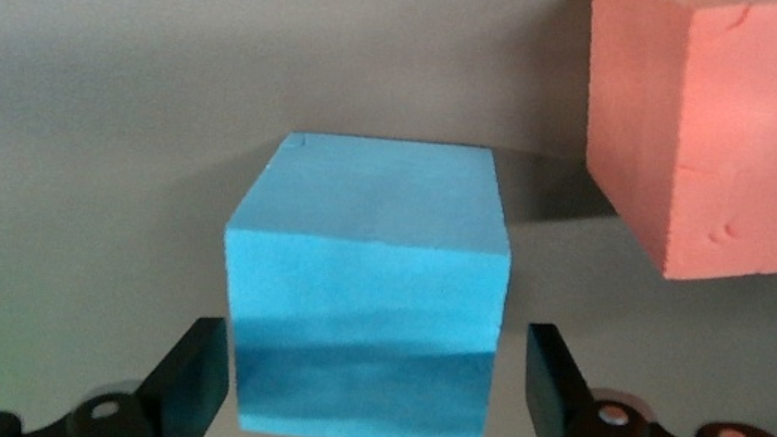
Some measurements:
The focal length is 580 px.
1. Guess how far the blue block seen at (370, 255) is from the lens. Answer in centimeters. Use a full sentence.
Relative to the camera, the blue block seen at (370, 255) sits at a depth of 12.0 cm.
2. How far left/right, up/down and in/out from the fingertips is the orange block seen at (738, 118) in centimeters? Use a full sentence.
My fingers reach the orange block seen at (738, 118) once I move 7.3 cm to the right, 7.1 cm up and 4.8 cm back.
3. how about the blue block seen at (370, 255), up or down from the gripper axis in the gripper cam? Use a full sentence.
Aiming the end effector at the blue block seen at (370, 255) requires, in the camera image, a move up.
